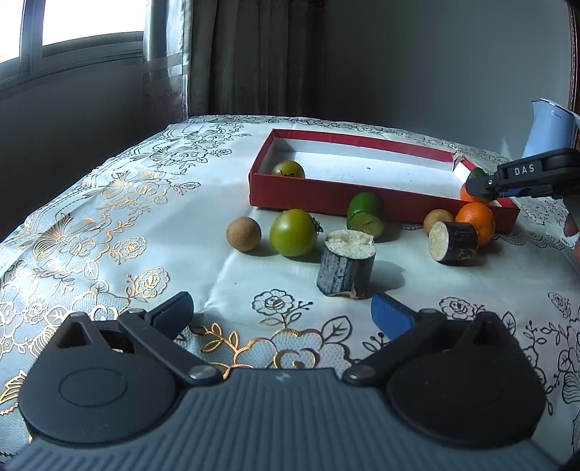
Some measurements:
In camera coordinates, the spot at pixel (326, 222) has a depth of 9.4 in.
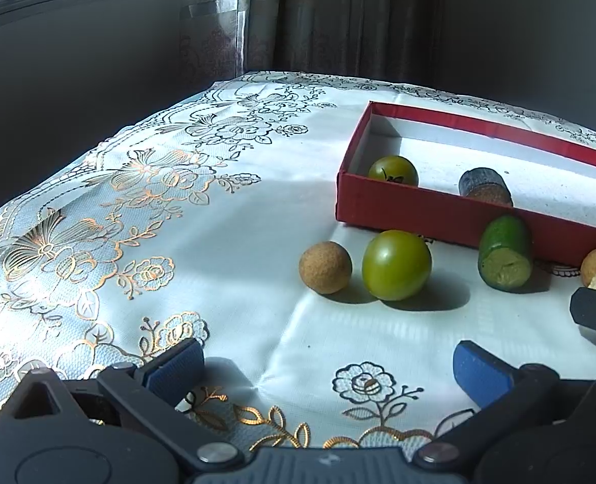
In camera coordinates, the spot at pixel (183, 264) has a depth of 7.9 in.
